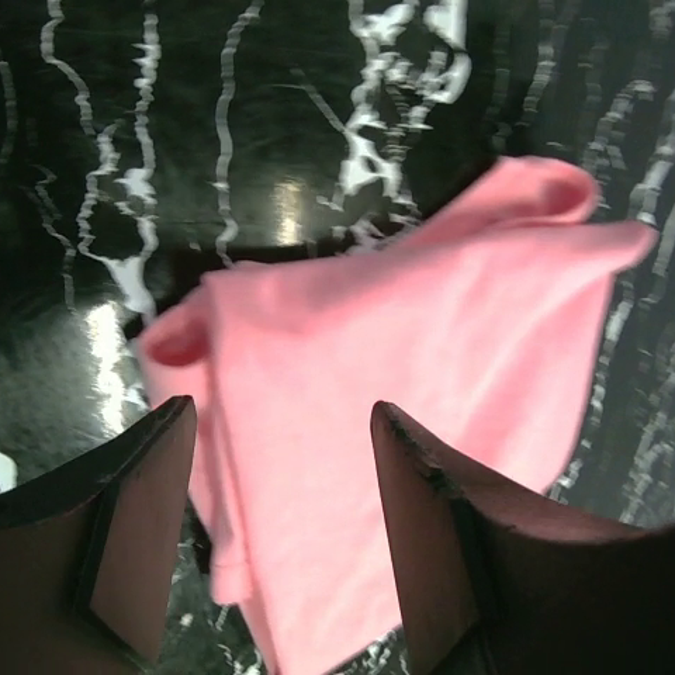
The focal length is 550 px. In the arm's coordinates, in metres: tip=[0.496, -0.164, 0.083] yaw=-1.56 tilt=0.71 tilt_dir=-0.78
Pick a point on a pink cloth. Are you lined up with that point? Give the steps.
Pink cloth: at (467, 324)
Going straight down, the gripper lands at: (212, 354)
Gap right in the image ≈ 0.117 m
Gap up in the image ≈ -0.007 m (measured in the arm's xy plane; from this camera angle, the point appears above the landing spot)
Image right, in the arm's axes = (cos(yaw), sin(yaw)) = (cos(-1.56), sin(-1.56)) = (0.011, -1.000)
Image up, in the arm's axes = (-sin(yaw), cos(yaw)) = (1.000, 0.011)
Move = gap right × image right + gap up × image up = 0.117 × (0.011, -1.000) + (-0.007) × (1.000, 0.011) = (-0.006, -0.117) m
New position = tip + move = (0.496, -0.164) + (-0.006, -0.117) = (0.490, -0.281) m
Length of the move = √((-0.006)² + (-0.117)²) = 0.117 m
Lined up (within 0.02 m)? 0.117 ≥ 0.02, so no
